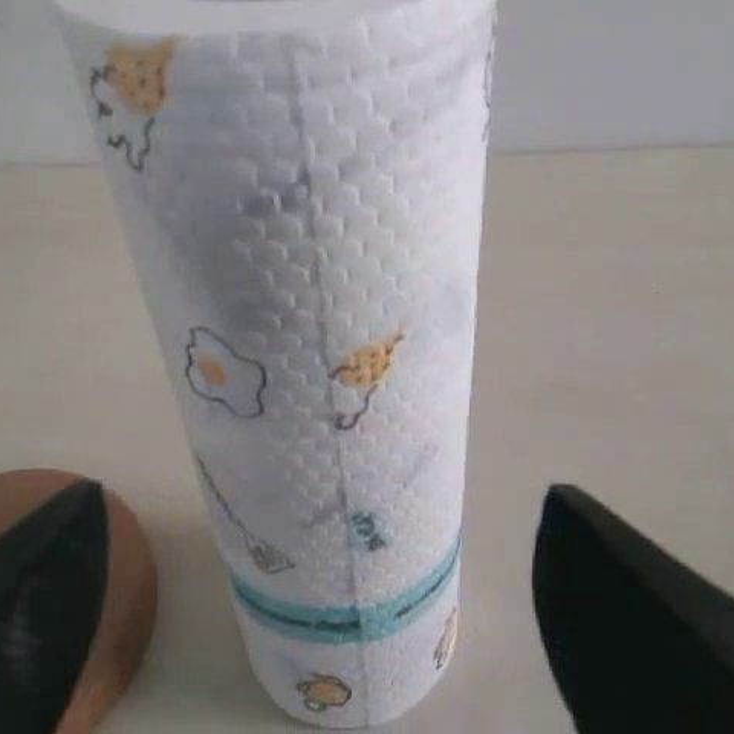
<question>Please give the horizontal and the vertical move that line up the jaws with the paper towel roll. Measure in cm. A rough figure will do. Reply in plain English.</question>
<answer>Slide 1 centimeter left and 6 centimeters up.</answer>
